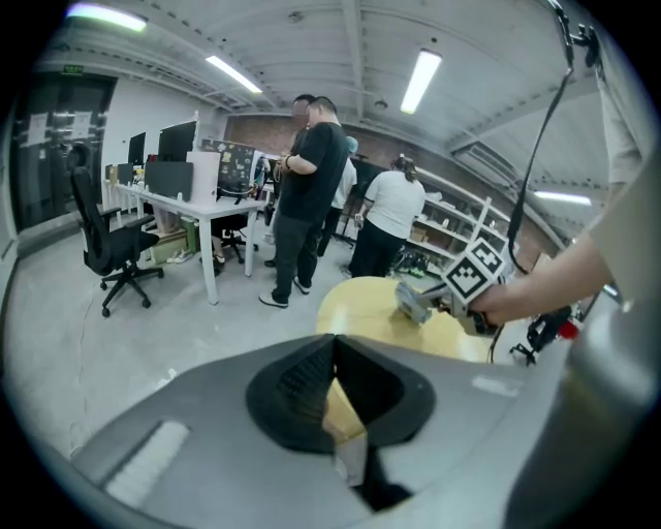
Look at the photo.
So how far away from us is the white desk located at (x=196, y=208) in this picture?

About 73.1cm.

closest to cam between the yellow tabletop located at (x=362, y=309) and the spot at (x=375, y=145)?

The yellow tabletop located at (x=362, y=309).

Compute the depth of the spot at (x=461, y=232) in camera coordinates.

About 300.7cm.

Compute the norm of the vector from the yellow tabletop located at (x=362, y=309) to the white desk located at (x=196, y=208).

About 103.9cm.

